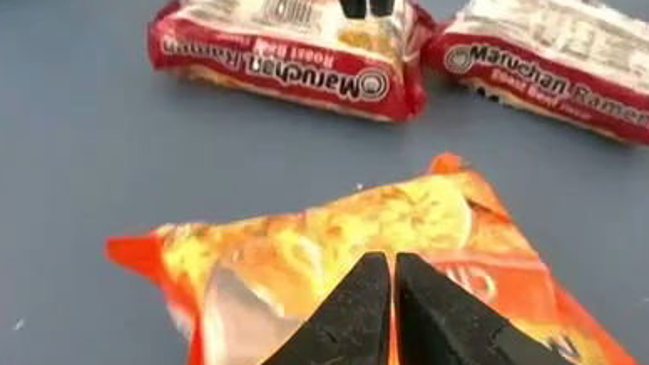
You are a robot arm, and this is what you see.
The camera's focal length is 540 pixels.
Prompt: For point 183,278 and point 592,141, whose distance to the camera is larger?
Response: Point 592,141.

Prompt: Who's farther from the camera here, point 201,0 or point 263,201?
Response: Point 201,0.

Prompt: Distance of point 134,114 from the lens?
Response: 10.0 inches.

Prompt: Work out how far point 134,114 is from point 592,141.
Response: 8.9 inches.

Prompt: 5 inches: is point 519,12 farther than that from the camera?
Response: Yes.

